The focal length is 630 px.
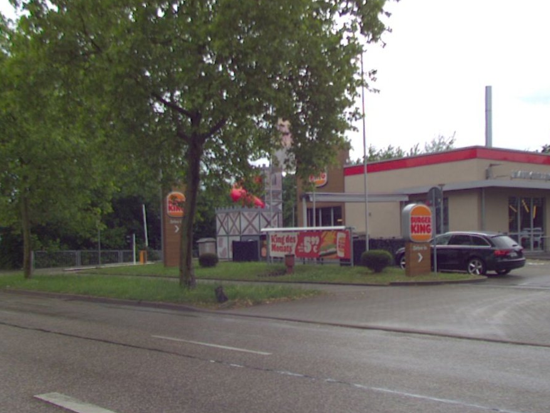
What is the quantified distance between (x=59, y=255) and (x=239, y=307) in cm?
2835

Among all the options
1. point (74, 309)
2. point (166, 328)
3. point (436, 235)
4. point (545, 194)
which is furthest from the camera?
point (545, 194)

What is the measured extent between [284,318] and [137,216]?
110 ft

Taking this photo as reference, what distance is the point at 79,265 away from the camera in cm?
4142

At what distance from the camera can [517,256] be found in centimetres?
2004

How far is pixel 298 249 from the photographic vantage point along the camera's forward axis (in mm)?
25076

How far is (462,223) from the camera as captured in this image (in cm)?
3049

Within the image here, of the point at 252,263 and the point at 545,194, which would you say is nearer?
the point at 252,263

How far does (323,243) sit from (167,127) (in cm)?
715

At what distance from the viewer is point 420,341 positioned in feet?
32.7

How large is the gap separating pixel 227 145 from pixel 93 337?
10841 millimetres

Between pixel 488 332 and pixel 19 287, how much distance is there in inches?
795

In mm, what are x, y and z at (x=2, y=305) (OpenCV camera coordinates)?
(-8246, 2940, 18861)

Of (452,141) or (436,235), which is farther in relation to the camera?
(452,141)

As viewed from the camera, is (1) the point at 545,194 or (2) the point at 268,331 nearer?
(2) the point at 268,331

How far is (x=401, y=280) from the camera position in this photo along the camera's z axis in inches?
760

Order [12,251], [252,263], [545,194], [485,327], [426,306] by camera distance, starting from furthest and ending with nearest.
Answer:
[12,251], [545,194], [252,263], [426,306], [485,327]

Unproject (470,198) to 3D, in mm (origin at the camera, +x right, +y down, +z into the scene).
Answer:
(9417, -352, 30187)

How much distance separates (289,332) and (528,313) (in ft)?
16.4

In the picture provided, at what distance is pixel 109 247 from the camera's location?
42466 millimetres

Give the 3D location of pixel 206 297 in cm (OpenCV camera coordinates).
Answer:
(-183, 236, 1663)

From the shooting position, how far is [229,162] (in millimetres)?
21953

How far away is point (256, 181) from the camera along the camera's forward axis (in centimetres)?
2074
